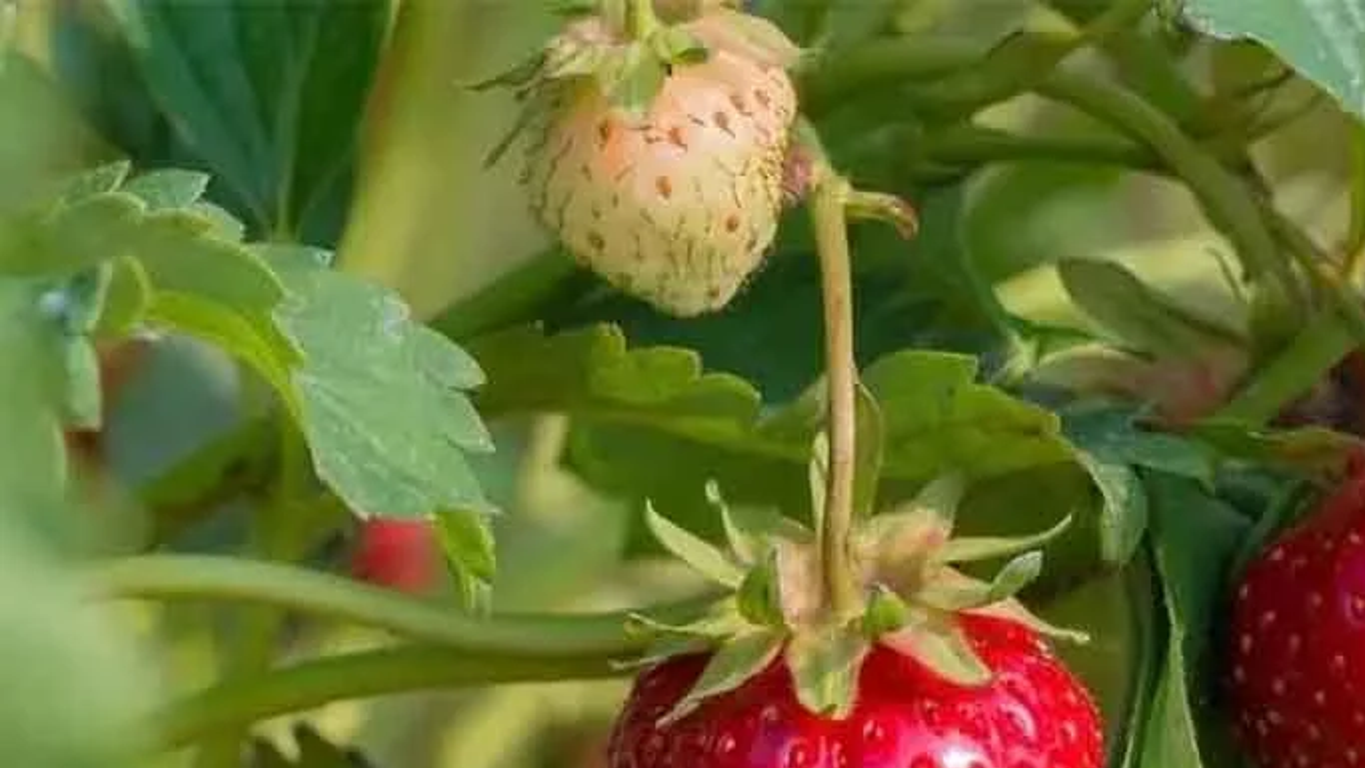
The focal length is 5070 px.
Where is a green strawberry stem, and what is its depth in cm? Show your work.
Location: (376, 609)
Endpoints: (94, 569), (688, 617)
Size in pixels = √((688 − 94)² + (617 − 569)²) = 596 px
Physical size ≈ 4.1 cm
Depth = focal length × physical size / size in pixels = 5070 × 4.1 / 596 = 34.9 cm
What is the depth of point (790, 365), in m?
0.382
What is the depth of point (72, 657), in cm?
24.1
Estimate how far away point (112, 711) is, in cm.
24.1
